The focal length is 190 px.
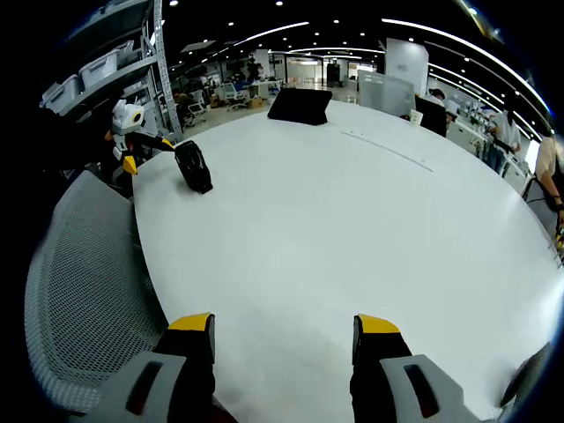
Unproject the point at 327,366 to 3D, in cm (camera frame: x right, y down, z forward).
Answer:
(4.0, 12.7, 12.8)

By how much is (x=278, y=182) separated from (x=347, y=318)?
0.779 ft

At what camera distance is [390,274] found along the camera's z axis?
18.5cm

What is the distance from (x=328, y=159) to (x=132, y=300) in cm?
43.1

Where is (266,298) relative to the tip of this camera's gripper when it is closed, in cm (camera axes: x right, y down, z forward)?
(-2.1, 1.4, 5.5)

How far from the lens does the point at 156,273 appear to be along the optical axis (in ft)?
0.66

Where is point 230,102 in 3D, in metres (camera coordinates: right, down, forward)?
(-1.273, -2.940, 3.708)

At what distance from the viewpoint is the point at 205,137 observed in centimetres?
53.3

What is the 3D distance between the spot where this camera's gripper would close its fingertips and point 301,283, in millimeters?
66

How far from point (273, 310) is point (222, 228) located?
0.441 ft

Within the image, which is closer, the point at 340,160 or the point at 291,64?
the point at 340,160

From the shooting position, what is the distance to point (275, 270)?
202 millimetres

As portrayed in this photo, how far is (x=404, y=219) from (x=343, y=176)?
135 mm

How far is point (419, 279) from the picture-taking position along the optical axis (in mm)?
175

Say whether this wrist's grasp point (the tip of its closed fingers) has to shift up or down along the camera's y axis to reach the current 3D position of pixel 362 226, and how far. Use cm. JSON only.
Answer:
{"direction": "up", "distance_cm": 5.8}

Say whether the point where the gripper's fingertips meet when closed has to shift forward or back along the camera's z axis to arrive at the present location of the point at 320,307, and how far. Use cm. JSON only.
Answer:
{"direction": "forward", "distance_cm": 4.3}

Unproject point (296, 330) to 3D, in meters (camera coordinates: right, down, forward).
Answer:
(0.013, 0.100, 0.156)

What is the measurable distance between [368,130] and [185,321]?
65.5 centimetres

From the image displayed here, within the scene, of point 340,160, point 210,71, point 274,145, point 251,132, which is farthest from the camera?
point 210,71

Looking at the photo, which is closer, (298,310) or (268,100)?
(298,310)

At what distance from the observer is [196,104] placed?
310.4 centimetres

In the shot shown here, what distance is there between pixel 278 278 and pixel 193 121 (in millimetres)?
4293

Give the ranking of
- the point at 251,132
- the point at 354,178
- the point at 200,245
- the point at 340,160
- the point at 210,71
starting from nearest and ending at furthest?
the point at 200,245 < the point at 354,178 < the point at 340,160 < the point at 251,132 < the point at 210,71

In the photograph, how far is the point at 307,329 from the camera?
15.6cm

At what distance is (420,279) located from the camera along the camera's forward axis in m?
0.17

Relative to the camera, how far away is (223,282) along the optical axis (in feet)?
0.64

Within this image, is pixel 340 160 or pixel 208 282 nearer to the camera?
pixel 208 282
